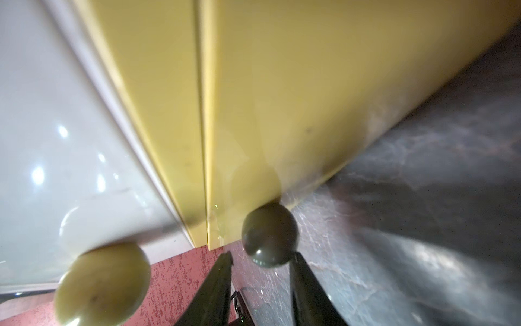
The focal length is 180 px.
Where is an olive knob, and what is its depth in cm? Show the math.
Pixel: (270, 229)
Edge pixels: (244, 249), (296, 223)
Apparent span = sqrt((296 - 244)^2 + (249 - 223)^2) = 58 px
Actual span: about 2.7 cm
Depth = focal length * actual span / apparent span = 180 * 2.7 / 58 = 8.4 cm
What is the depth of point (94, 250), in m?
0.067
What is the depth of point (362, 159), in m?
0.078
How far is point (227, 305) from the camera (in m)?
0.091
